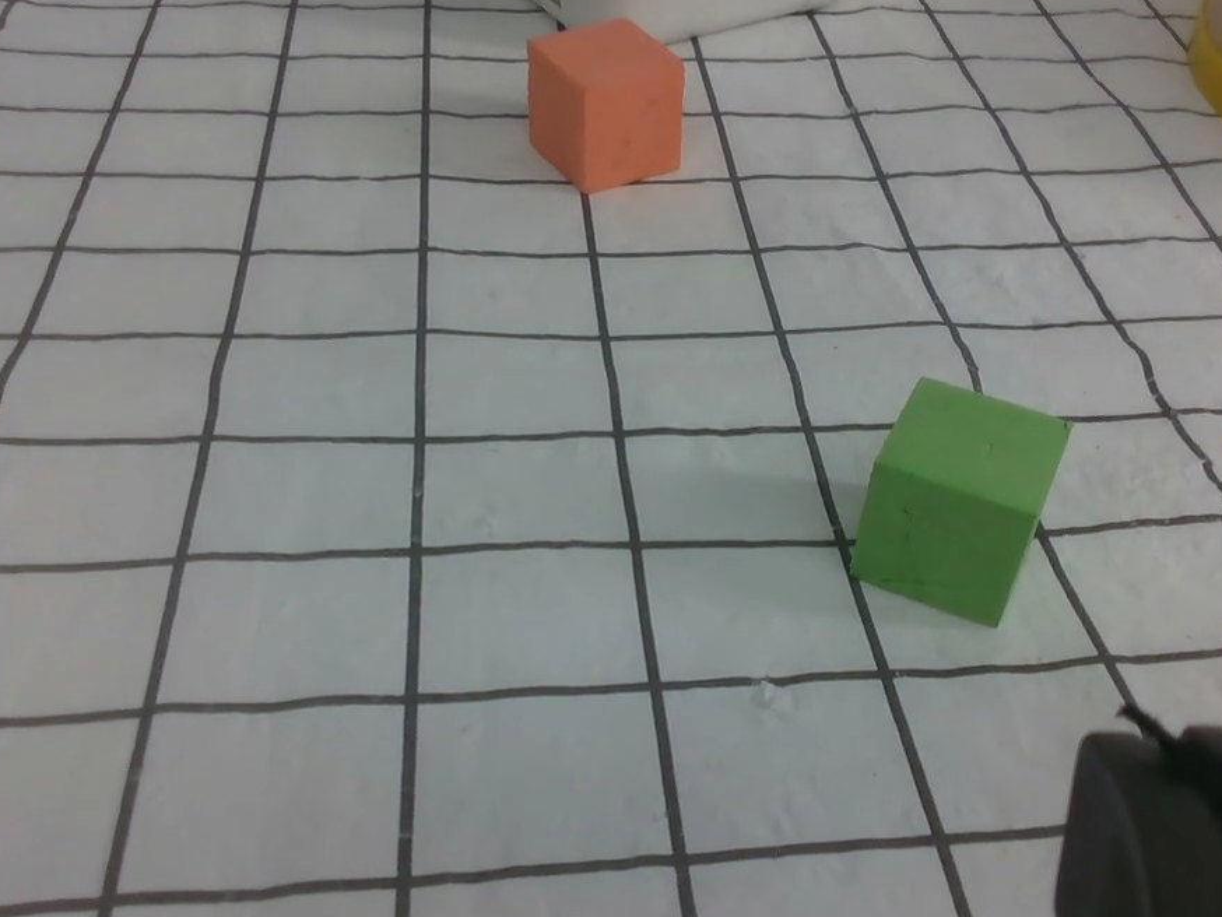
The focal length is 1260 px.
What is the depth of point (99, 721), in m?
0.24
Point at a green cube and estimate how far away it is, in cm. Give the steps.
Position in the image: (958, 502)
Edges: (919, 602), (990, 396)
Span in the image = sqrt((990 - 919)^2 + (602 - 396)^2) = 218 px
Real span: about 4.8 cm
Depth = focal length * real span / span in the image = 1260 * 4.8 / 218 = 27.7 cm
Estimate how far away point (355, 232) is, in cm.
37.3
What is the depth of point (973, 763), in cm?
25.2
